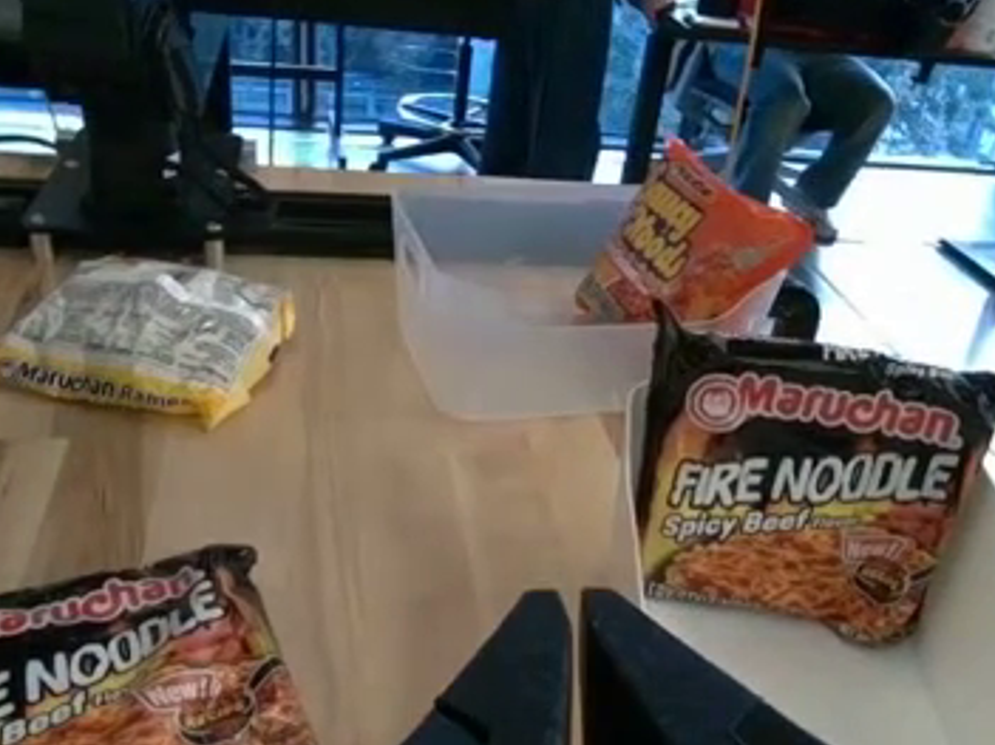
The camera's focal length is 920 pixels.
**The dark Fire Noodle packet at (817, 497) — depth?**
35.4 centimetres.

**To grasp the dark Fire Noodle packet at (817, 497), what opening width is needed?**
11.8 centimetres.

